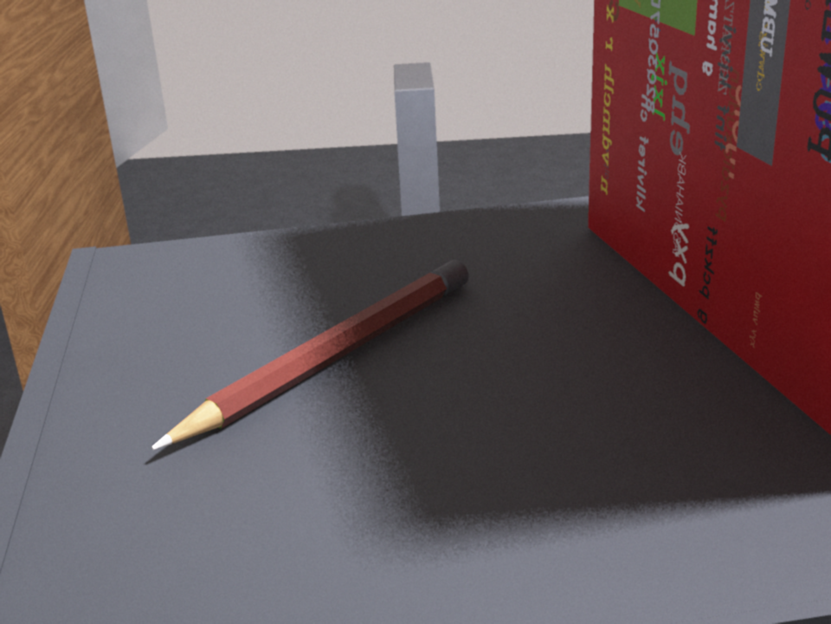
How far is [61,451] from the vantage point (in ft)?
0.868

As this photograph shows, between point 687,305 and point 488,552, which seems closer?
point 488,552

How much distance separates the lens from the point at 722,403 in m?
0.269

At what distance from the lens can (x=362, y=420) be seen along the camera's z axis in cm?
27.0

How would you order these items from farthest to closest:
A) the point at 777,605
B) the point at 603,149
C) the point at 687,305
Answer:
the point at 603,149
the point at 687,305
the point at 777,605

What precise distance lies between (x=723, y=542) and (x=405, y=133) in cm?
279.4

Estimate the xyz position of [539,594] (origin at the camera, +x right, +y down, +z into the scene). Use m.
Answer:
(0.025, 0.057, 0.211)

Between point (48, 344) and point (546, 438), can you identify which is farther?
point (48, 344)

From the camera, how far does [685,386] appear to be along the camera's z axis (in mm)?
276

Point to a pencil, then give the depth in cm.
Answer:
[317,354], 28.9 cm

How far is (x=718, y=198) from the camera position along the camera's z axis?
0.928 feet

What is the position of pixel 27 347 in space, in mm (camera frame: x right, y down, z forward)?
(-806, 75, 2178)

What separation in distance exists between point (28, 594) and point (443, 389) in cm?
11.5

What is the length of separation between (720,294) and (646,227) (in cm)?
4.4

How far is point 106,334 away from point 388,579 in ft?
0.473

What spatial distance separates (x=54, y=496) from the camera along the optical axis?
24.8 cm

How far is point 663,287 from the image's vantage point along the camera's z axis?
0.323 metres

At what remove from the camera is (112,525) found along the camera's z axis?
0.237m
